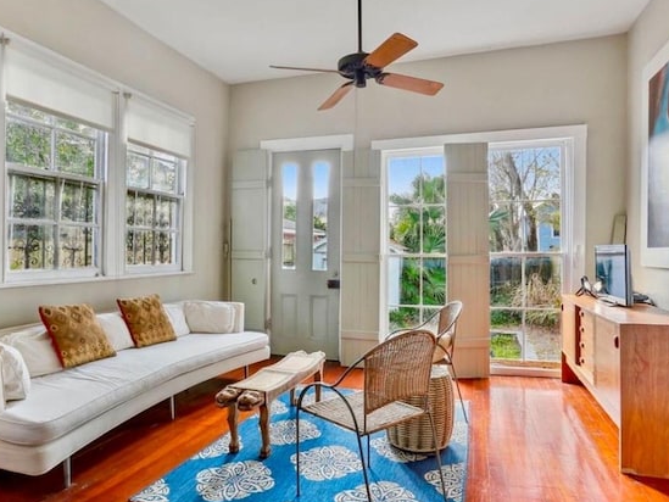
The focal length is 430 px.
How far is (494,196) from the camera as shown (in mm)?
4203

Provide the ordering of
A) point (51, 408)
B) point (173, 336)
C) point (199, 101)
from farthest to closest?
point (199, 101) → point (173, 336) → point (51, 408)

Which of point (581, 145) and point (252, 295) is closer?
point (581, 145)

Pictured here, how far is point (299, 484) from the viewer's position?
2.13 meters

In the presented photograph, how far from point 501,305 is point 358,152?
2.09 meters

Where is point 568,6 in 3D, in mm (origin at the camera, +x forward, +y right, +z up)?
(3401, 1849, 1931)

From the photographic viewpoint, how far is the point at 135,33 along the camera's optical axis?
374cm

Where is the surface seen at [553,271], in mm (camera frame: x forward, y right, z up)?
(4043, 2073, -191)

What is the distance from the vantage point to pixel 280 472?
228 centimetres

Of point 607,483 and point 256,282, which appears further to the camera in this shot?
point 256,282

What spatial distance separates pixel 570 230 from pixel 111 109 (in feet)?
13.6

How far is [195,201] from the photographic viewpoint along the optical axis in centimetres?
454

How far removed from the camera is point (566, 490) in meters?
2.13

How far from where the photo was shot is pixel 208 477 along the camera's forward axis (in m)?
2.24

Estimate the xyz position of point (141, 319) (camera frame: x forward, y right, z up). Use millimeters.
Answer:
(3365, -1518, -543)

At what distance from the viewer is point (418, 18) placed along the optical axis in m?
3.57

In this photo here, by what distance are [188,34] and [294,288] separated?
2700 mm

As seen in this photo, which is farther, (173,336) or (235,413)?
(173,336)

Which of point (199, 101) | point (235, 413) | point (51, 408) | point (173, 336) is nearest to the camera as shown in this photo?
point (51, 408)

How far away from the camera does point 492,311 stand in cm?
420

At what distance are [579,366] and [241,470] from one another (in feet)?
8.58

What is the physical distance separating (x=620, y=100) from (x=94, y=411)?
15.3 ft

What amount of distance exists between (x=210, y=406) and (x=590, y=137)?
400cm
